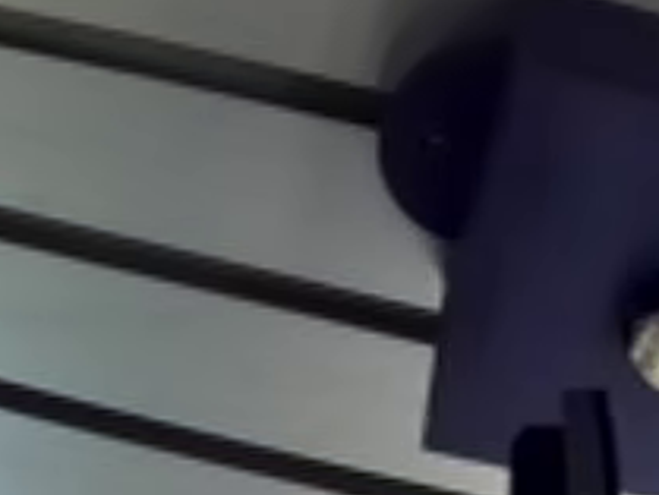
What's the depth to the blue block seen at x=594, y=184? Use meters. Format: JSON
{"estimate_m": 0.194}
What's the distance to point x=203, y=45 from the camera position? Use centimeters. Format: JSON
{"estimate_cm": 26.8}
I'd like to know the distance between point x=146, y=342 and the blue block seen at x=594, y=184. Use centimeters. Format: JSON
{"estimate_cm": 14.5}
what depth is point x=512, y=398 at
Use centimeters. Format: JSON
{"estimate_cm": 21.3}
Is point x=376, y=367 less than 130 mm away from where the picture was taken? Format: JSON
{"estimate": false}
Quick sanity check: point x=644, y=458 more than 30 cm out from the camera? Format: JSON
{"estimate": false}
